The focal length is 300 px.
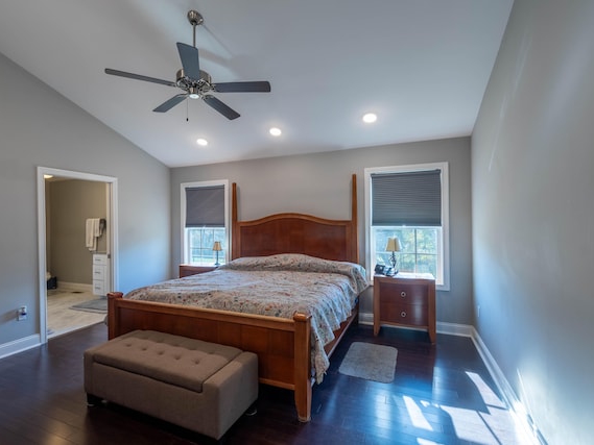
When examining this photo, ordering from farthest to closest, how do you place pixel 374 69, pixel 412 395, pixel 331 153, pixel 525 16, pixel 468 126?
pixel 331 153 → pixel 468 126 → pixel 374 69 → pixel 412 395 → pixel 525 16

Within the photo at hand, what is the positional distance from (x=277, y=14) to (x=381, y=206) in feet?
8.74

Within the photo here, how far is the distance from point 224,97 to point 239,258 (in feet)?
7.31

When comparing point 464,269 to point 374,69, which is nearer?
point 374,69

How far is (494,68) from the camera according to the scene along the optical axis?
9.17 feet

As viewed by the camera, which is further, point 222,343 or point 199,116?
point 199,116

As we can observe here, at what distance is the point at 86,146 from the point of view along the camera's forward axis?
404 centimetres

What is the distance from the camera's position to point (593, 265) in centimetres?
136

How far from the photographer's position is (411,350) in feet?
11.1

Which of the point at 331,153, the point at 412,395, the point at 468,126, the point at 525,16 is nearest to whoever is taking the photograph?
the point at 525,16

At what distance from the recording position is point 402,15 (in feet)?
7.84

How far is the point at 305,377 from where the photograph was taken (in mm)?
2094

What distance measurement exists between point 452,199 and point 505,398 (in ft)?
7.46

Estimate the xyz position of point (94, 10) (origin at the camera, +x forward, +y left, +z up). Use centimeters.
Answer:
(265, 184, 192)

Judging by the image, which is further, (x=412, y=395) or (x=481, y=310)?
(x=481, y=310)

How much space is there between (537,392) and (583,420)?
1.77 feet

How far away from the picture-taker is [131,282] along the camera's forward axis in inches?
187

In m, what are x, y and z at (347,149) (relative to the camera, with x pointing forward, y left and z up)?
(4.39, -0.71, 1.05)

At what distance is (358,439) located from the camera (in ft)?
6.42

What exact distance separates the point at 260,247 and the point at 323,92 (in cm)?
245

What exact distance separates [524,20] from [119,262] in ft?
17.4

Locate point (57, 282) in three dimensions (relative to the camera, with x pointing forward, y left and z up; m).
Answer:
(6.63, 5.45, -1.38)

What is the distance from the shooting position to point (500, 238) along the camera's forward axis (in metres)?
2.67
